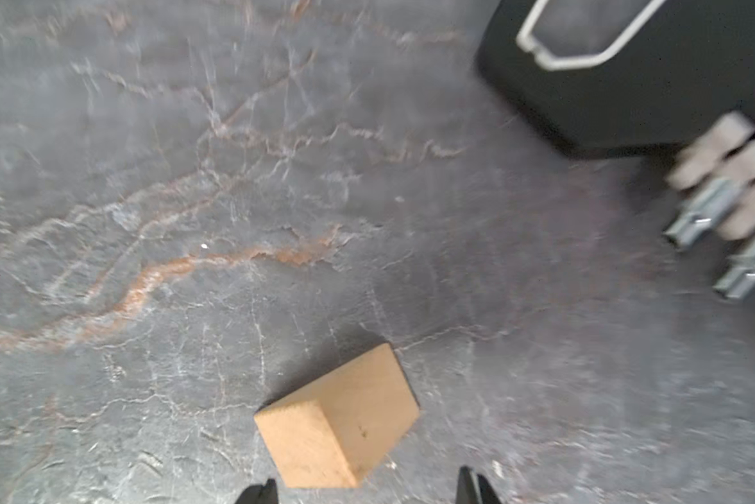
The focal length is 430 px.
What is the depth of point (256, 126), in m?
0.166
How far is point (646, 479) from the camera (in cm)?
16.8
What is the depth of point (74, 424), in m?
0.162
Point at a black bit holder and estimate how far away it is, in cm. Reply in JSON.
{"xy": [679, 36], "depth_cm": 14.9}
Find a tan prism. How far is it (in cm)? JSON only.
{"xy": [340, 419], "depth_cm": 13.5}
